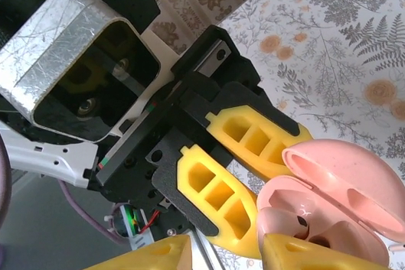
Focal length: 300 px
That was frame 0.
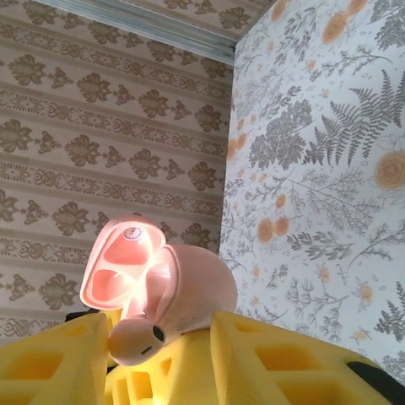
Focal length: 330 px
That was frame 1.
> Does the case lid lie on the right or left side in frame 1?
left
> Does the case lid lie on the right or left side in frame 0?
right
